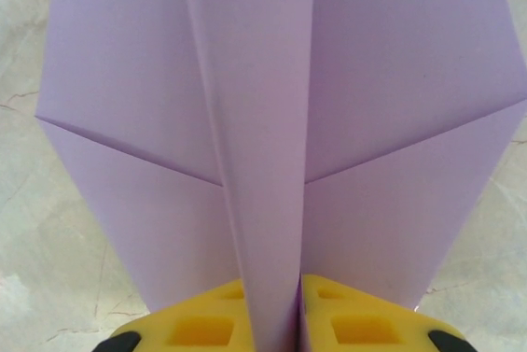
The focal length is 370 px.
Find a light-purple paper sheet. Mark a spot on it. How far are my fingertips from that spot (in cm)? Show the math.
Where the fingertips would meet: pixel (282, 292), depth: about 9.3 cm
Light-purple paper sheet: pixel (360, 43), depth: about 7.9 cm
Forward = object depth - fingertip depth = 7.9 - 9.3 = -1.4 cm
Right of the fingertips: about 1.7 cm
Down from the fingertips: about -5.9 cm
Distance = sqrt(forward^2 + right^2 + down^2) = sqrt((-1.4)^2 + 1.7^2 + (-5.9)^2) = 6.3 cm
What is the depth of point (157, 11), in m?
0.08
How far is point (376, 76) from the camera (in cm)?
8.0
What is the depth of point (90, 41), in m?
0.08
